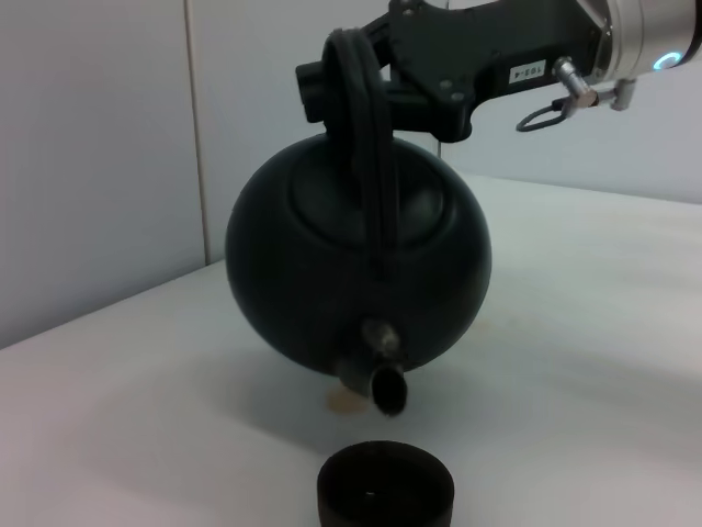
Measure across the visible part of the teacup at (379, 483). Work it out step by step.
True size ≈ 5.1 cm
Opposite edges: (317, 483), (453, 483)
Size in pixels = 453 - 317 = 136 px
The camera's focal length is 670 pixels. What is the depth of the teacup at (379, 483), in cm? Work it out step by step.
Depth = focal length · true size / size in pixels = 670 · 5.1 / 136 = 25.1 cm
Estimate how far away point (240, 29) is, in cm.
52.1
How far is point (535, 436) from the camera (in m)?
0.325
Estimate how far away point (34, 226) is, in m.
0.426
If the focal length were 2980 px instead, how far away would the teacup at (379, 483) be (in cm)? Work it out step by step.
Depth = focal length · true size / size in pixels = 2980 · 5.1 / 136 = 111.7 cm
